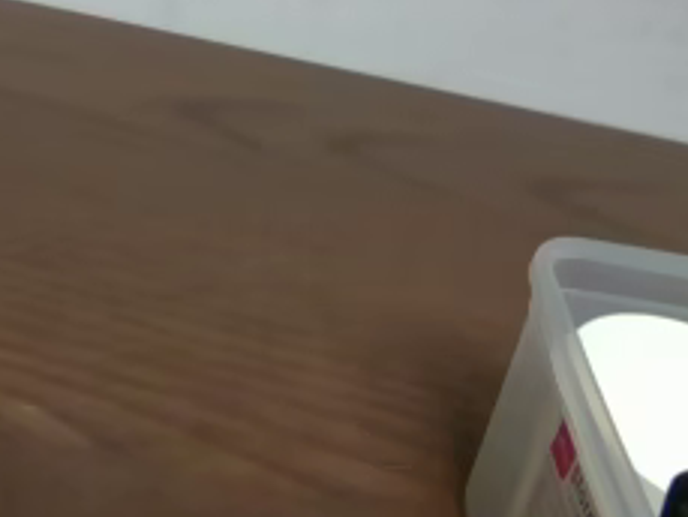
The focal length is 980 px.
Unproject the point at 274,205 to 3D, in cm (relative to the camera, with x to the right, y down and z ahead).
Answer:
(-3.4, -2.5, 46.5)

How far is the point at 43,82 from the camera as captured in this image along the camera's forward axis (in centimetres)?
50.1

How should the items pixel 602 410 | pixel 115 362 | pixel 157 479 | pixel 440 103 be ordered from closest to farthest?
pixel 602 410 → pixel 157 479 → pixel 115 362 → pixel 440 103

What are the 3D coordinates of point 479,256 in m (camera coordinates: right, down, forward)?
(0.061, -0.001, 0.476)

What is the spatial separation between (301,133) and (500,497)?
0.272 m

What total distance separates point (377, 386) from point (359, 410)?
0.056 ft

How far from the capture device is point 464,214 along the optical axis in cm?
50.5

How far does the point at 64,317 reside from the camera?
361 millimetres

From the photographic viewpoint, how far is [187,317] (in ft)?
1.253

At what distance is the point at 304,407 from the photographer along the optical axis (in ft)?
1.182

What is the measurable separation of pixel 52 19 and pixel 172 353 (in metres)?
0.294

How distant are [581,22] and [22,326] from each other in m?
0.391

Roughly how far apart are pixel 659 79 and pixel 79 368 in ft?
1.384

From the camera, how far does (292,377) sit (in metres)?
0.372

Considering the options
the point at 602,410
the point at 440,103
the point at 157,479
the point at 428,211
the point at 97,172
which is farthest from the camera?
the point at 440,103

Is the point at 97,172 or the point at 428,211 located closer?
the point at 97,172

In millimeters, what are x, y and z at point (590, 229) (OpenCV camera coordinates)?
(122, -16, 527)

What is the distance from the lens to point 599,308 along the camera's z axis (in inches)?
12.20

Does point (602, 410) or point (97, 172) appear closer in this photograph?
point (602, 410)

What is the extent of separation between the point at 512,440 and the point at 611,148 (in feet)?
1.166

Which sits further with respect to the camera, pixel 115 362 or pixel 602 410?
pixel 115 362

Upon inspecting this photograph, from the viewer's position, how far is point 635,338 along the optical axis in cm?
29.6

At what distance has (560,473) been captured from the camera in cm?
25.4
